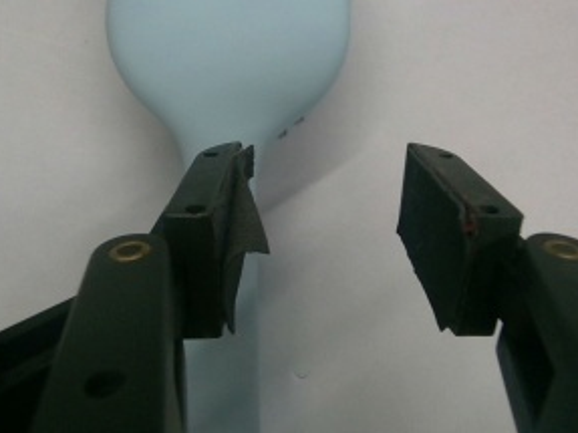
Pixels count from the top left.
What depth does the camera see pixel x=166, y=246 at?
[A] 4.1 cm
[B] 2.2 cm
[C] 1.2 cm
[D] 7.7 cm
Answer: D
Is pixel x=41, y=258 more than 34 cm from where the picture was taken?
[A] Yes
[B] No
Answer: B
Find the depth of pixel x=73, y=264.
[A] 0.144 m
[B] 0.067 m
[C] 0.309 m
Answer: A
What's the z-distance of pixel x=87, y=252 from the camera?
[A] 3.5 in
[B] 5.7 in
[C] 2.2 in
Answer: B
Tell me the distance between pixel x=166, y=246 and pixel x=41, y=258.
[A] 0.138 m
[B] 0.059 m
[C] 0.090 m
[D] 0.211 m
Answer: C
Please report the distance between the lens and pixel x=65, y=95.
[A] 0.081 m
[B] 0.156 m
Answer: B
